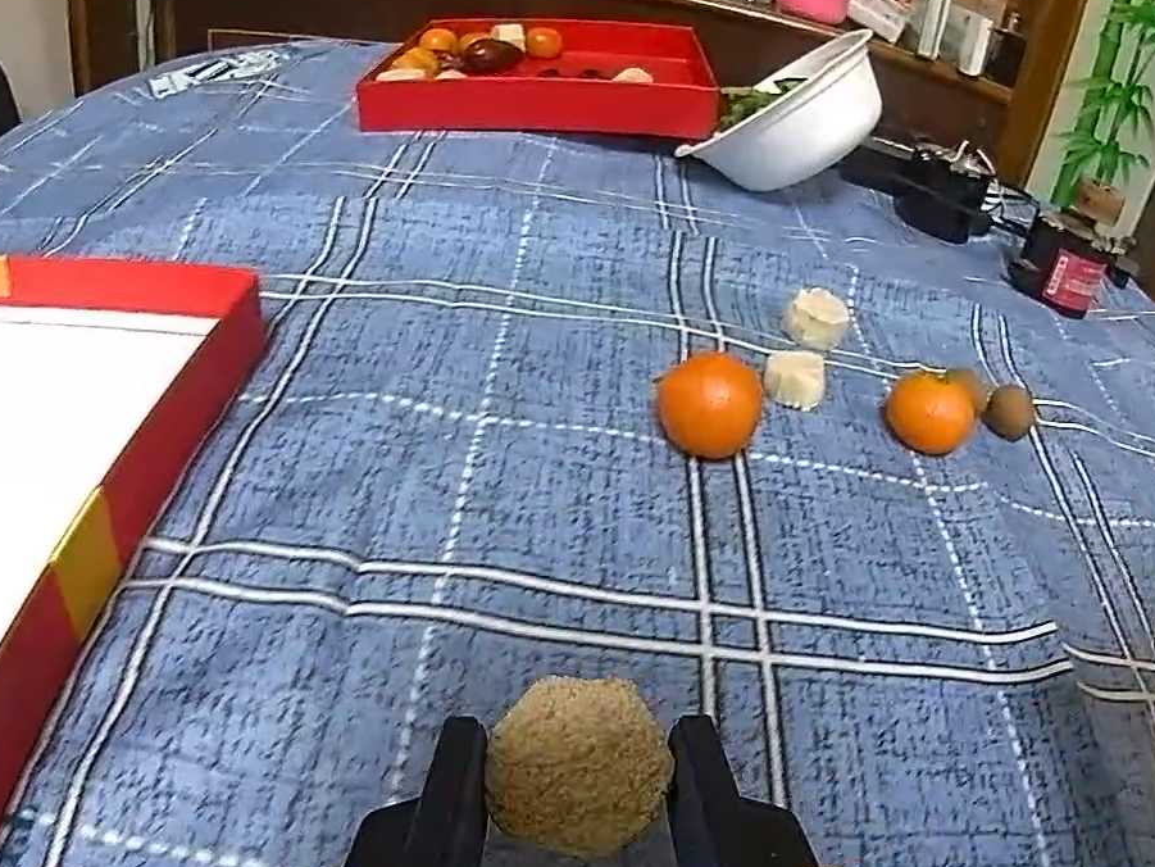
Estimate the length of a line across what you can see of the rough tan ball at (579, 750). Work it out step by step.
Physical size: about 2.6 cm
Endpoints: (575, 857), (583, 680)
Size in the image = sqrt((583 - 575)^2 + (857 - 680)^2) = 177 px
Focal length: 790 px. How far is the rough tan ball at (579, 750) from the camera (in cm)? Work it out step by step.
Distance from the camera = focal length * physical size / size in the image = 790 * 2.6 / 177 = 11.6 cm
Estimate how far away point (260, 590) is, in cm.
18.7
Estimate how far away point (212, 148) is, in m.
0.407
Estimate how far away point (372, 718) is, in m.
0.167
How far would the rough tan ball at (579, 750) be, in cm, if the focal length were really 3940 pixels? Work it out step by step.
Distance from the camera = focal length * physical size / size in the image = 3940 * 2.6 / 177 = 57.9 cm
